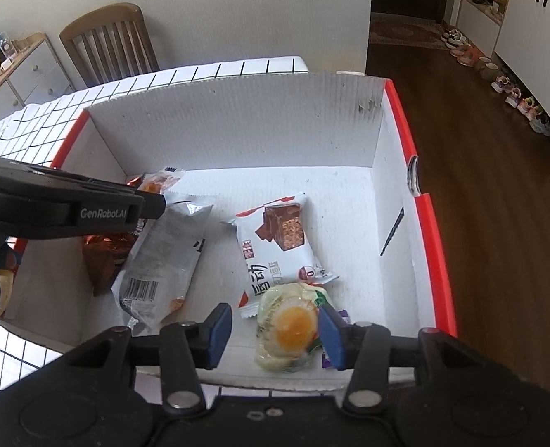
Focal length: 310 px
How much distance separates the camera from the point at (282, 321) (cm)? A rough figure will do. The depth is 19 cm.
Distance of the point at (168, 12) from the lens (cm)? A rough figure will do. Approximately 88 cm.
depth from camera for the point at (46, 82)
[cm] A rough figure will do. I'd estimate 90 cm.
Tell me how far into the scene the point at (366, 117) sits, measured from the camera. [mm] The point at (366, 117) sits about 244 mm away.
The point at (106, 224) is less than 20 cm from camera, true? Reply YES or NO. YES
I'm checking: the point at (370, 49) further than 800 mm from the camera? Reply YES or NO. YES
